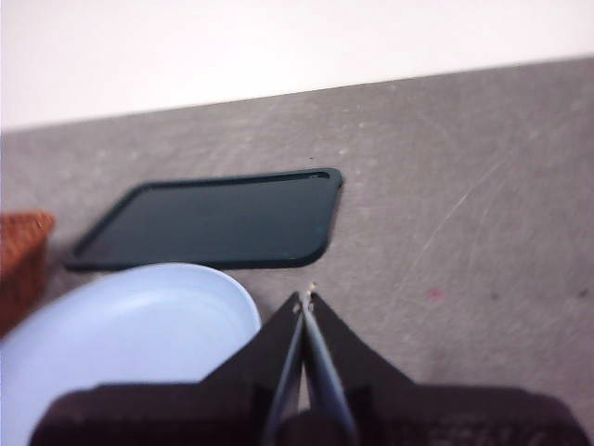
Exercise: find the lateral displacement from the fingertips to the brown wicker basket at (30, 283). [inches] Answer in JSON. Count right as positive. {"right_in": -9}
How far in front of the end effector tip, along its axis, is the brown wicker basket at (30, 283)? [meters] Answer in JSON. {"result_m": 0.21}
